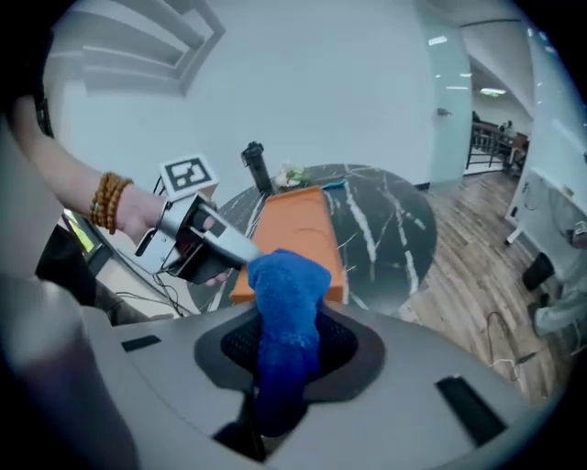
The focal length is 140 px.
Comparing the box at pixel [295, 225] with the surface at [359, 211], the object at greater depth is the surface at [359, 211].
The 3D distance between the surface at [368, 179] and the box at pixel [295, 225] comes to 39.5cm.
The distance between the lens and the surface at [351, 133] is 100.3cm.
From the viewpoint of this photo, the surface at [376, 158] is 114.7cm away.
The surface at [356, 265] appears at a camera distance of 22.5cm.
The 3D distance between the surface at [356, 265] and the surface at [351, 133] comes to 126.6cm.
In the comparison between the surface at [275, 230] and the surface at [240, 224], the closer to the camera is the surface at [275, 230].
